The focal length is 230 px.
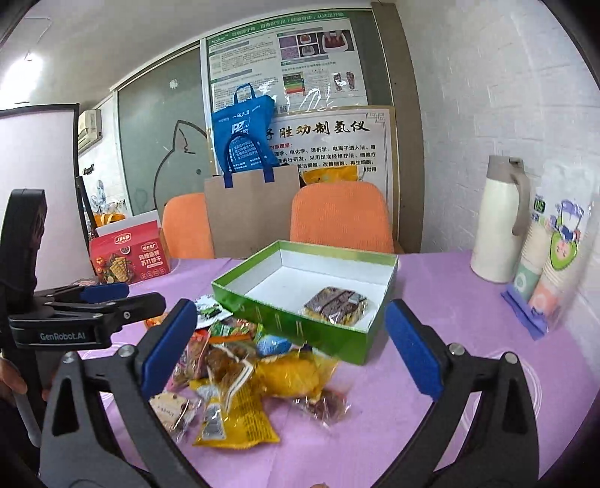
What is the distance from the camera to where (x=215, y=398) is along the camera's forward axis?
196 millimetres

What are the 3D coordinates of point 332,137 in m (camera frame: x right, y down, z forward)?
(0.202, -0.465, 1.007)

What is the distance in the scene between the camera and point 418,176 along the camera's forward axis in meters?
0.98

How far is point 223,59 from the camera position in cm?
93.7

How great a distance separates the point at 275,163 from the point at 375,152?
0.48m

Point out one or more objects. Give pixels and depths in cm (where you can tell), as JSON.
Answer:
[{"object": "cream thermos jug", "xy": [497, 225]}, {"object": "red cracker box", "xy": [129, 259], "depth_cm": 52.0}, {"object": "green box", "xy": [263, 306], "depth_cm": 31.9}]

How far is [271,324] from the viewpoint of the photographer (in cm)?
32.6

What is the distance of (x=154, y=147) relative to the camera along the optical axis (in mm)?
1250

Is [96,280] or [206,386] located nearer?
[206,386]

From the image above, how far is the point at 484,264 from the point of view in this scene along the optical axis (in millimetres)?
353

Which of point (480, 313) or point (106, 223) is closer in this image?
point (480, 313)

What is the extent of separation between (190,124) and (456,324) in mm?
1457

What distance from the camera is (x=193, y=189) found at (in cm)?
130.4

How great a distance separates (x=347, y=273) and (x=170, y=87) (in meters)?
1.46

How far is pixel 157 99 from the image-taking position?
3.686 ft

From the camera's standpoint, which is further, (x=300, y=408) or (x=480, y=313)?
(x=480, y=313)

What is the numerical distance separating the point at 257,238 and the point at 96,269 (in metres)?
0.65

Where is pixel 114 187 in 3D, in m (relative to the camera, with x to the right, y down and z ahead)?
(-1.426, -0.391, 1.446)
